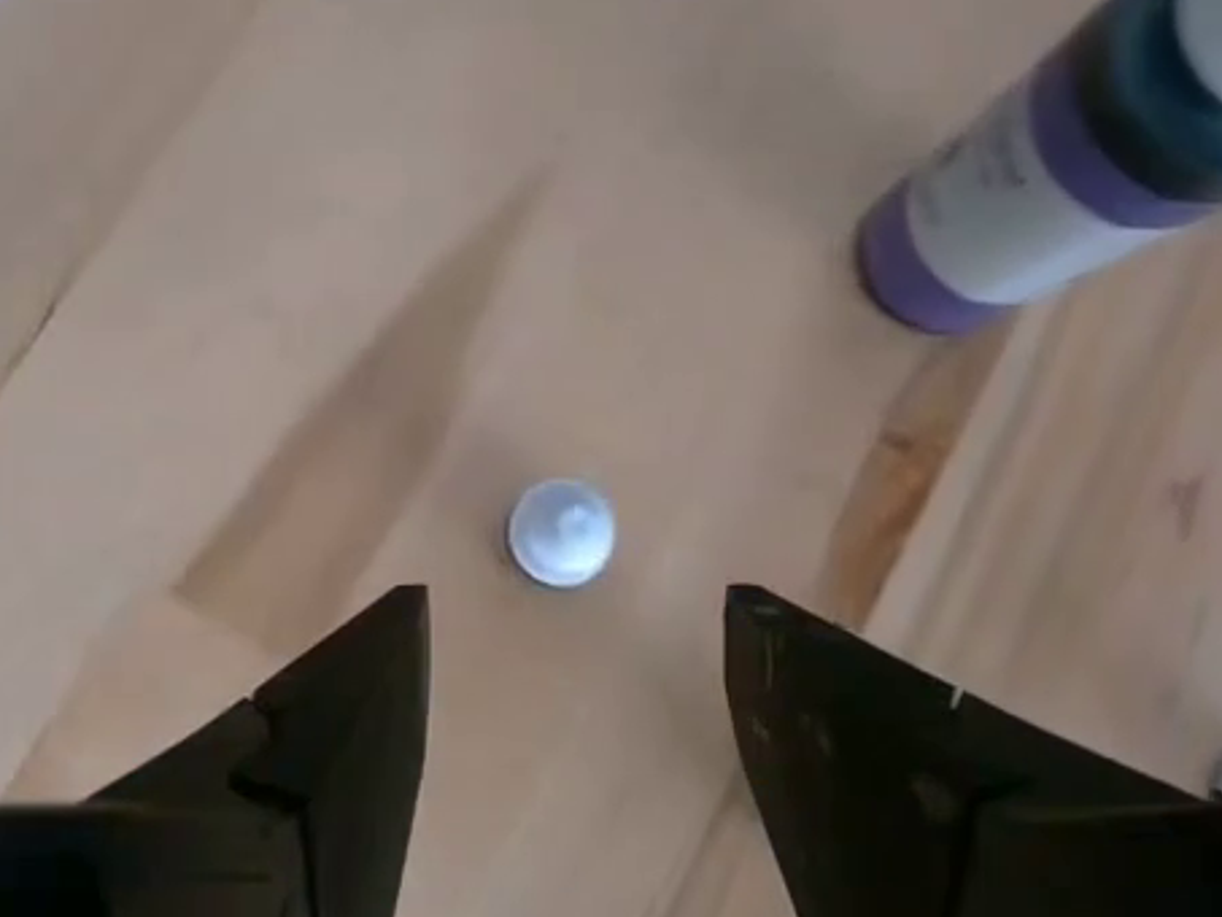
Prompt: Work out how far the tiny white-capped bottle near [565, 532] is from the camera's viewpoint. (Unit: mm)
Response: 140 mm.

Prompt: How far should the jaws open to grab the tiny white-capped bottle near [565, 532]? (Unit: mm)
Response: 17 mm.

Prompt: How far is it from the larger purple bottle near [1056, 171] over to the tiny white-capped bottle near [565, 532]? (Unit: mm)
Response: 92 mm.

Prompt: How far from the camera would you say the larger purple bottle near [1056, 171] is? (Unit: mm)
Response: 130 mm.

